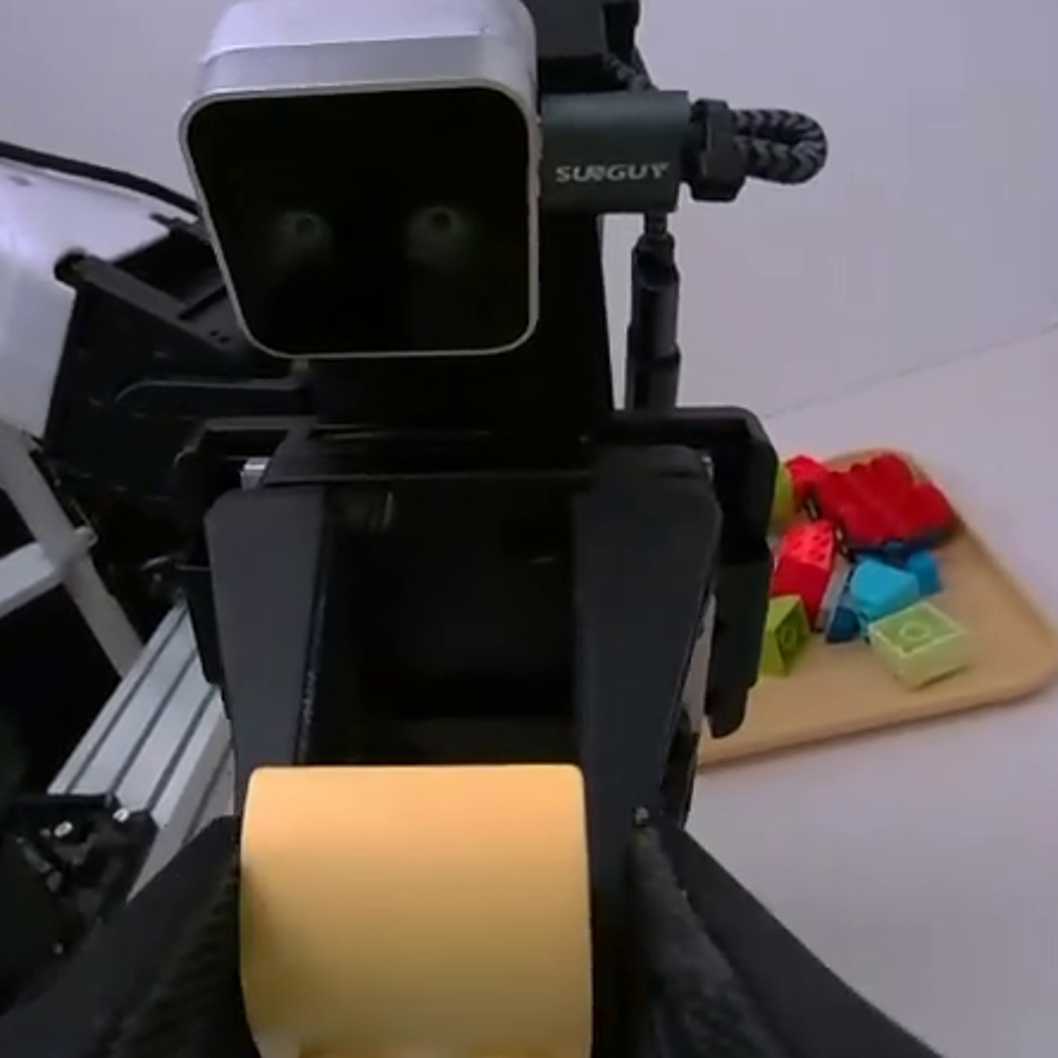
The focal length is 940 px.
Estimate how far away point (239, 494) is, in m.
0.144
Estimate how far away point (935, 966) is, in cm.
33.4
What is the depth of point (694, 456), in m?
0.145
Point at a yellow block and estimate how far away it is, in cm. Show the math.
Position in the image: (413, 897)
Opposite edges: (241, 923), (587, 923)
Apparent span = 587 - 241 = 346 px
True span ≈ 3.1 cm
Distance from the camera = focal length × true span / apparent span = 940 × 3.1 / 346 = 8.4 cm
